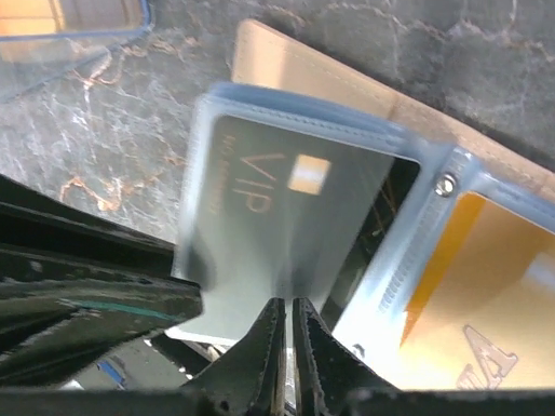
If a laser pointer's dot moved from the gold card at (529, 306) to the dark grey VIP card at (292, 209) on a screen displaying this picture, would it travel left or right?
left

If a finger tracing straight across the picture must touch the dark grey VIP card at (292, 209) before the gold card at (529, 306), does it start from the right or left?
left

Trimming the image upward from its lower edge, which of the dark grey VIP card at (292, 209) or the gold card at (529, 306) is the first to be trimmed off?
the gold card

